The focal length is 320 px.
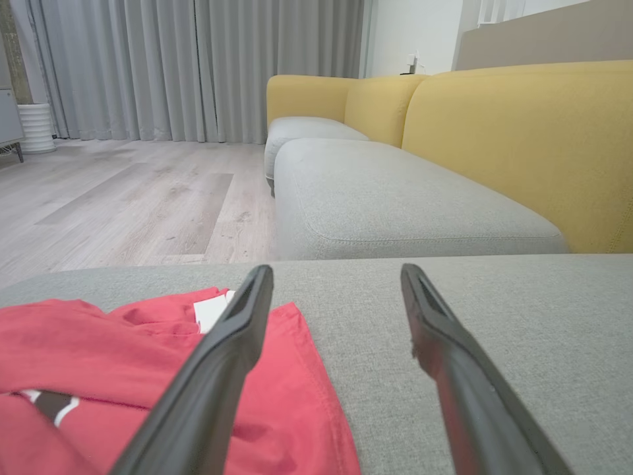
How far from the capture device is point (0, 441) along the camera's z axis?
12.4 cm

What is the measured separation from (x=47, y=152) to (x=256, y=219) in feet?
7.335

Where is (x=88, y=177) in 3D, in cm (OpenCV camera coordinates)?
(-140.3, -37.0, 205.4)

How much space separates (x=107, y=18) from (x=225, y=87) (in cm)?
111.9

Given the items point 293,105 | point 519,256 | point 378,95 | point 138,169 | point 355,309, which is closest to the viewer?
point 355,309

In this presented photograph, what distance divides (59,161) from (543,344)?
3054mm

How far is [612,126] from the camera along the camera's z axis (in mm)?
585

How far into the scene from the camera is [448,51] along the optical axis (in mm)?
1727

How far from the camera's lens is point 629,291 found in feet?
1.054

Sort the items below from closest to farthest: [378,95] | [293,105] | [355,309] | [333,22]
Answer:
[355,309] → [378,95] → [293,105] → [333,22]

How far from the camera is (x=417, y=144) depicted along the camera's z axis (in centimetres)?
142.0

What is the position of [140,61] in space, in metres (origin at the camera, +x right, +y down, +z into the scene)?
(-1.637, -1.636, 3.114)

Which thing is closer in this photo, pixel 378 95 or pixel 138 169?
pixel 378 95

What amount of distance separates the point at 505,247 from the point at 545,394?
45.0 centimetres

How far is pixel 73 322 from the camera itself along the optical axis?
18.1 centimetres

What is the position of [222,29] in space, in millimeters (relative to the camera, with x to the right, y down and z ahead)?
(-875, -1950, 3118)

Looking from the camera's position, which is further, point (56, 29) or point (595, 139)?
point (56, 29)

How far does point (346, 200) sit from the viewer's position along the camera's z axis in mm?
661

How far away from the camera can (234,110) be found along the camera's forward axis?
341.0 centimetres

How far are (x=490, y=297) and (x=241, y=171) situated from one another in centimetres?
223.6

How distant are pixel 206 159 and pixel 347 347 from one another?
2.691m

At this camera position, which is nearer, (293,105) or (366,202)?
(366,202)

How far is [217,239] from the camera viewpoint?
1.308 metres
